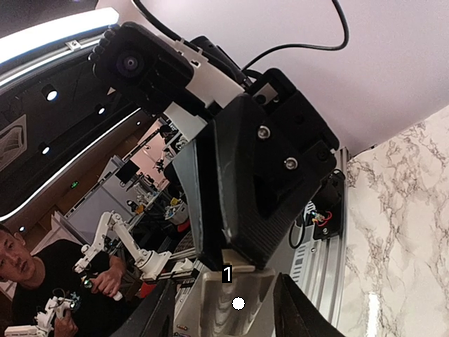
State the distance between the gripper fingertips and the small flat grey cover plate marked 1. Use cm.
1.9
